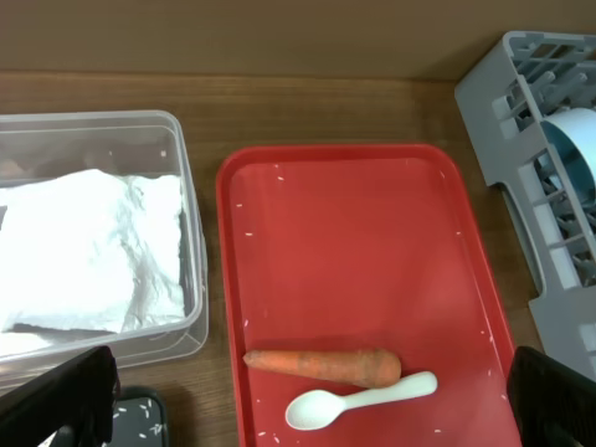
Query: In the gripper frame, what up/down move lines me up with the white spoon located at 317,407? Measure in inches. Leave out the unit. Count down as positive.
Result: 9.5
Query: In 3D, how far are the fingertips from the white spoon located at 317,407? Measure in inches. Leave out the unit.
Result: 12.0
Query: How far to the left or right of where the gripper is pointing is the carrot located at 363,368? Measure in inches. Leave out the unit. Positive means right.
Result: 1.7
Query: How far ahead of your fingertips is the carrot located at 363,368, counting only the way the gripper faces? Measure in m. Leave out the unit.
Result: 0.203
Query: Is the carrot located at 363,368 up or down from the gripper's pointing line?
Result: down
